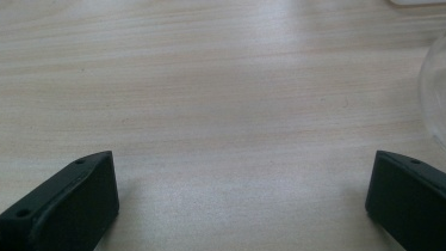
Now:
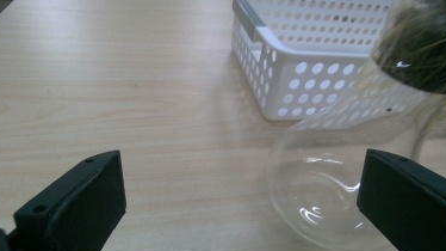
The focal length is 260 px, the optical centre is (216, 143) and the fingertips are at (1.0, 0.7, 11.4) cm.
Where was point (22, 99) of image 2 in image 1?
out of view
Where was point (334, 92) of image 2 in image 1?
out of view
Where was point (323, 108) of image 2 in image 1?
out of view
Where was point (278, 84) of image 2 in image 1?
out of view
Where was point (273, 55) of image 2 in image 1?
out of view
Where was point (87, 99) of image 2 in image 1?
out of view
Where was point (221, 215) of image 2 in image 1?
[336, 156]
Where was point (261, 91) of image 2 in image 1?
out of view
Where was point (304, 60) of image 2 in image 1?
out of view
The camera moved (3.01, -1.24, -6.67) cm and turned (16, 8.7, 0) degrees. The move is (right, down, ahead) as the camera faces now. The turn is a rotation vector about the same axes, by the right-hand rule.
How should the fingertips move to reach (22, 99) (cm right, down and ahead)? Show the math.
In image 1: out of view, so can't triangulate
Estimated depth ~ 23.2 cm
Right of the camera ~ -17.5 cm
Down from the camera ~ -4.0 cm
Offset = (right, down, depth) - fingertips = (-17.5, -4.0, 23.2) - (1.0, 0.7, 11.4) = (-18.5, -4.7, 11.8) cm
Is that point where the fingertips would close? no
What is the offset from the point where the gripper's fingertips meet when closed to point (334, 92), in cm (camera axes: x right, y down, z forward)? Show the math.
In image 1: out of view, so can't triangulate
Estimated depth ~ 22.5 cm
Right of the camera = (x - centre x) * depth / focal length = (334 - 216) * 22.5 / 260 = 10.2 cm
Down from the camera = (y - centre y) * depth / focal length = (92 - 143) * 22.5 / 260 = -4.4 cm
Offset = (right, down, depth) - fingertips = (10.2, -4.4, 22.5) - (1.0, 0.7, 11.4) = (9.2, -5.1, 11.1) cm
Is that point where the fingertips would close? no
